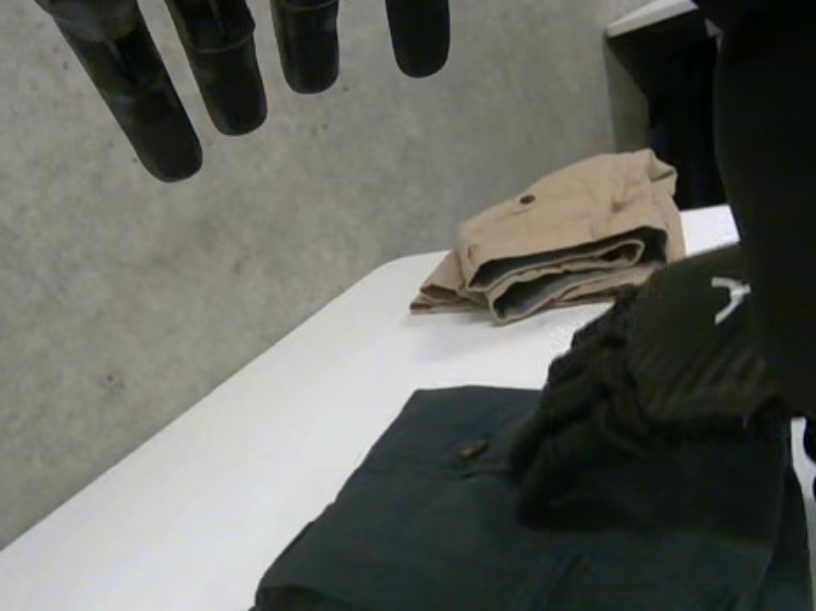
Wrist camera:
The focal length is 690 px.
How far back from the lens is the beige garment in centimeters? 61.7 centimeters
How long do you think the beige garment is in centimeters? 24.6 centimeters
